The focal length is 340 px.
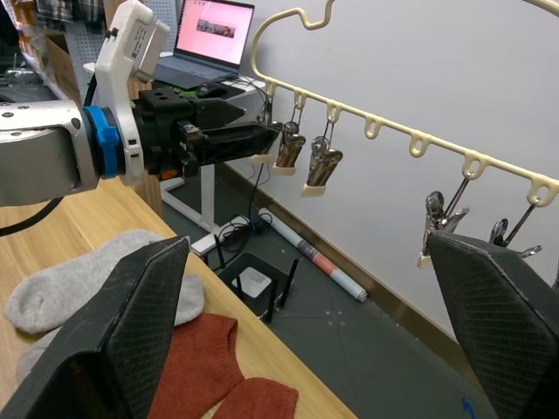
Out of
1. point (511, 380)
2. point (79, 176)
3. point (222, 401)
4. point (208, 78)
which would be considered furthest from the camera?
point (208, 78)

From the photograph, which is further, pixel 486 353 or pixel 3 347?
pixel 3 347

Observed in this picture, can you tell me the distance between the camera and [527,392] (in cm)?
6.4

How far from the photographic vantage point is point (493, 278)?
0.239 ft

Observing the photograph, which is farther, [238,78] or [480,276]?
[238,78]

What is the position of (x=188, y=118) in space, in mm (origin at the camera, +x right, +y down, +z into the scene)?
(-70, -67, 260)

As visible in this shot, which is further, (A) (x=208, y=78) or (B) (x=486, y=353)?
(A) (x=208, y=78)

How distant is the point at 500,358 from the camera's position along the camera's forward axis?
71 millimetres

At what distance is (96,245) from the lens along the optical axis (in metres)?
0.45

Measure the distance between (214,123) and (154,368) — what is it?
0.743 ft

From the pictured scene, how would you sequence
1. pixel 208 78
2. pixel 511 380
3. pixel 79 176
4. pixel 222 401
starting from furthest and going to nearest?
pixel 208 78
pixel 222 401
pixel 79 176
pixel 511 380

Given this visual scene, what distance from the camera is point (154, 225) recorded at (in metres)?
0.50

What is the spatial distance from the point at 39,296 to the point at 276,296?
3.048 feet

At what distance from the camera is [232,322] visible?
38.6cm

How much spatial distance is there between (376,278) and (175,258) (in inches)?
51.45

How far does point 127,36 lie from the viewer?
0.22 metres

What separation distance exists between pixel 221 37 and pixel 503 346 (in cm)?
140.5

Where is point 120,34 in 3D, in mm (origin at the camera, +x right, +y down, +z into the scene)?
(-105, -113, 221)

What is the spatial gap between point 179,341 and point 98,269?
14.2 centimetres

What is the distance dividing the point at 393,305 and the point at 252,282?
53.2 cm

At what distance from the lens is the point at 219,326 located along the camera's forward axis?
380 millimetres

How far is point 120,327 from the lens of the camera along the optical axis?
0.209ft

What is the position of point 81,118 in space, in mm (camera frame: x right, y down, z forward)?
(-133, -59, 226)
